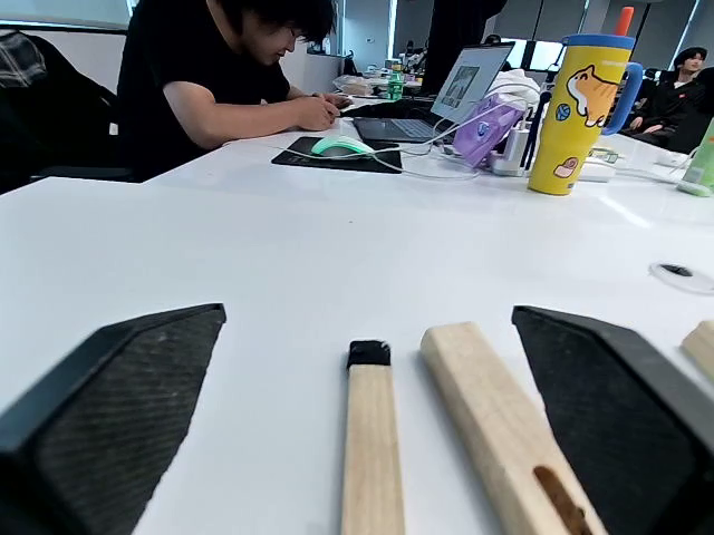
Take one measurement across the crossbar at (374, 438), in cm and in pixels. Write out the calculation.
Real span: about 2.3 cm
Opposite edges: (346, 438), (396, 438)
Span in the image = 396 - 346 = 50 px
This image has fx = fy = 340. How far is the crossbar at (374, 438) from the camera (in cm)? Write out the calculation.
Depth = focal length * real span / span in the image = 340 * 2.3 / 50 = 15.6 cm
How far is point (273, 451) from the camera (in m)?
0.155
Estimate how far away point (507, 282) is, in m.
0.299
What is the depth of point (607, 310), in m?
0.270
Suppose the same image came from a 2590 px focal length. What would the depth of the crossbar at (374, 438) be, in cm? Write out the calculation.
Depth = focal length * real span / span in the image = 2590 * 2.3 / 50 = 119.1 cm
